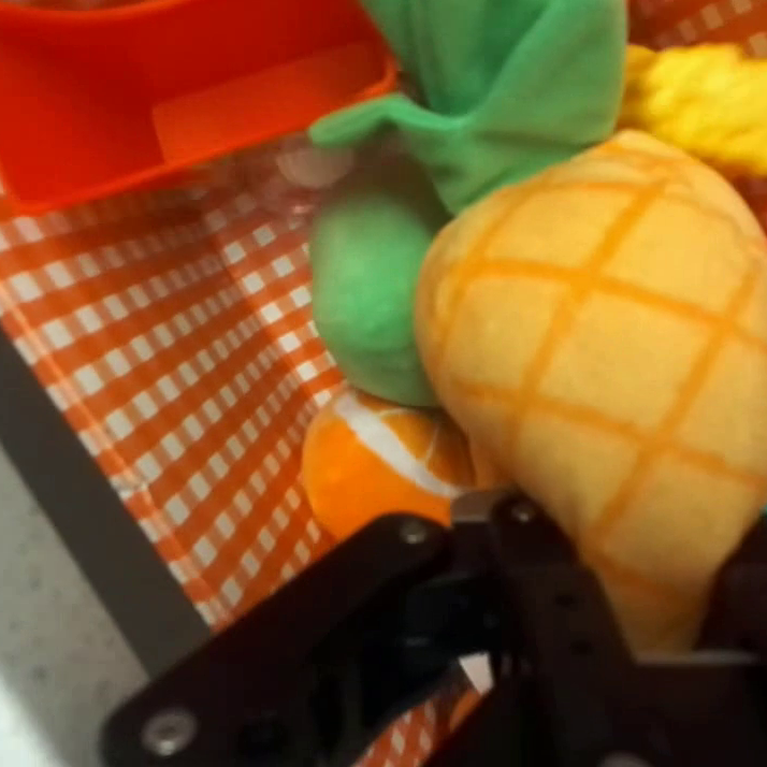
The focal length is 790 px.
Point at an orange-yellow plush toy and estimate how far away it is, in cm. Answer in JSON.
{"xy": [604, 338], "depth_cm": 11.4}
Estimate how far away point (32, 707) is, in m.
0.101
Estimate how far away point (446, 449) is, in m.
0.181
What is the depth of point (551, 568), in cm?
10.2
